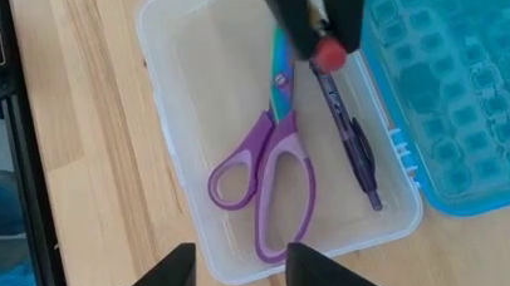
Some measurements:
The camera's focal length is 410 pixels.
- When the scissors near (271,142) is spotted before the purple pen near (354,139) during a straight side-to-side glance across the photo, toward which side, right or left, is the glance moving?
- right
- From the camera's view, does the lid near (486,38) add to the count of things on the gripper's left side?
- no
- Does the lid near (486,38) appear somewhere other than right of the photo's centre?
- no
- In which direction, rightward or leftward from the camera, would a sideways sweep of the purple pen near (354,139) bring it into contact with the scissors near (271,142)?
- leftward
